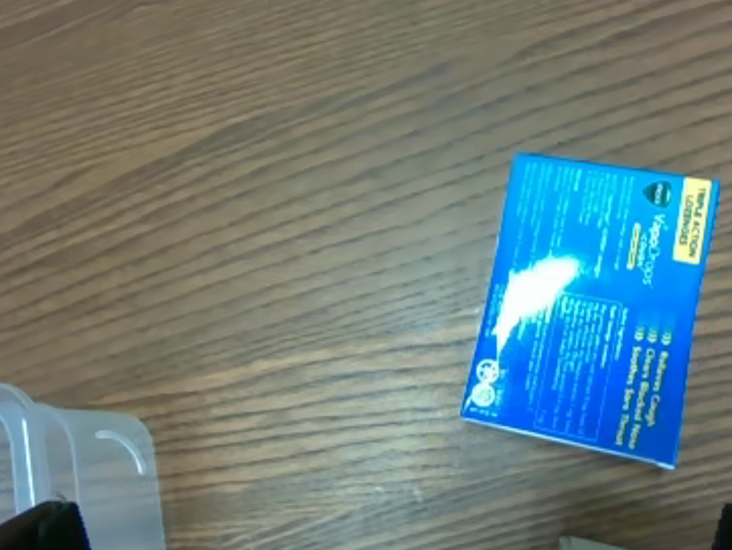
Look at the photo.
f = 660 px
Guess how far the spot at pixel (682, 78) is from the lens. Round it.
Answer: 12 inches.
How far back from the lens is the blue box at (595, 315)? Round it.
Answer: 10 inches.
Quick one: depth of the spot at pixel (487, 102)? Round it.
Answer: 12 inches.
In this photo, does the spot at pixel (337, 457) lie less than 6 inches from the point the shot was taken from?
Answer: No.
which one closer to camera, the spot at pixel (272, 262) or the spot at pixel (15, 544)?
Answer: The spot at pixel (15, 544).
